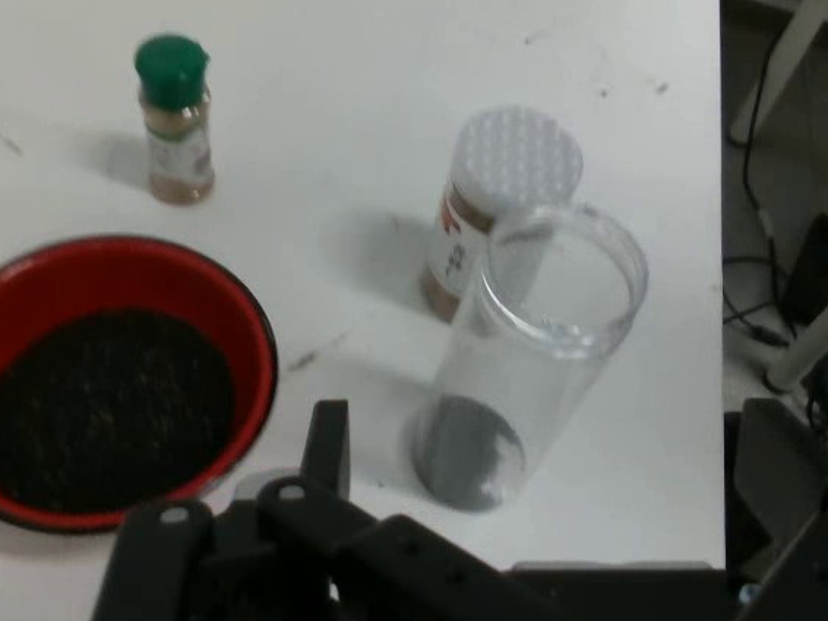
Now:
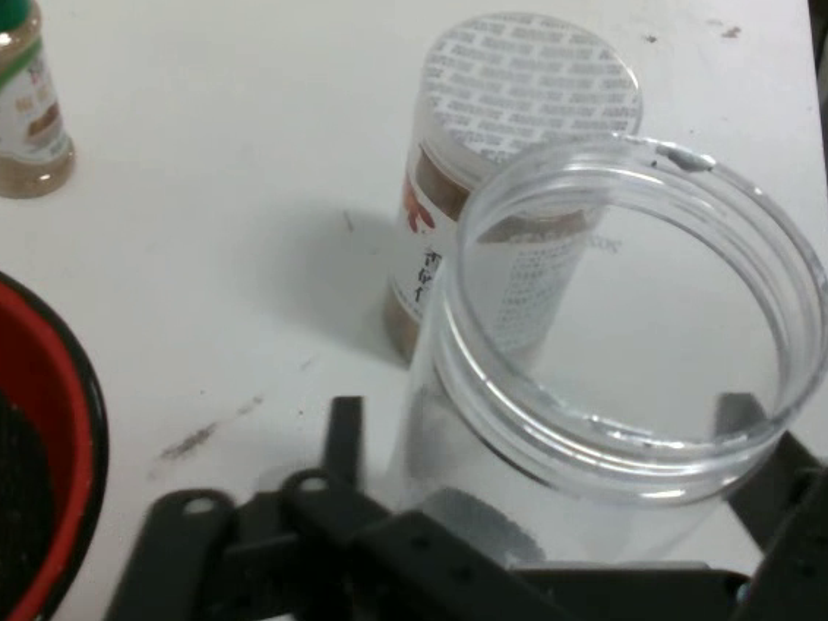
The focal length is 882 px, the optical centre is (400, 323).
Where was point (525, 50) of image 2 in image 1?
[516, 130]
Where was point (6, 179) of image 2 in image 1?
[172, 193]
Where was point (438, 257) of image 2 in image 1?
[462, 249]
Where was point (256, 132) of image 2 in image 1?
[330, 161]
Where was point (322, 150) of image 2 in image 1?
[375, 173]
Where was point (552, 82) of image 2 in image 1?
[531, 151]
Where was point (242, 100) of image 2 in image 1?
[319, 137]
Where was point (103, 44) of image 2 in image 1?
[222, 96]
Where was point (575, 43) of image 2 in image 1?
[545, 126]
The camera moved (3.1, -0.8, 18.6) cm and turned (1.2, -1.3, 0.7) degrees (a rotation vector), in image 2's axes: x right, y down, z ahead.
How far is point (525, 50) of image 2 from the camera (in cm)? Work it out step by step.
In image 1: (516, 130)
Lens distortion: small
Without the rotation = (516, 130) rotated by (-1.2, 1.3, -0.7) degrees = (534, 147)
Parallax in y = 147 - 50 = 97 px
Pixels from centre = 147 - 323 = -176 px
Depth = (focal length * move down - pixels from centre * move ahead) / parallax = (882 * (-0.8) - (-176) * 18.6) / 97 = (-705.6 - (-3273.6)) / 97 = 2568 / 97 = 26.5 cm
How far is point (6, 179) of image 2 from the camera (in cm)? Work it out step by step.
In image 1: (172, 193)
Lens distortion: small
Without the rotation = (172, 193) rotated by (-1.2, 1.3, -0.7) degrees = (192, 215)
Parallax in x = 192 - 6 = 186 px
Pixels from centre = 192 - 400 = -208 px
Depth = (focal length * move right - pixels from centre * move ahead) / parallax = (882 * 3.1 - (-208) * 18.6) / 186 = (2734.2 - (-3868.8)) / 186 = 6603 / 186 = 35.5 cm
